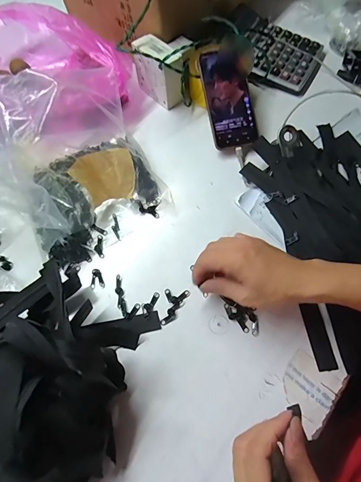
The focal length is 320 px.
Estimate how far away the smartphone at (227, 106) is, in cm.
52.5
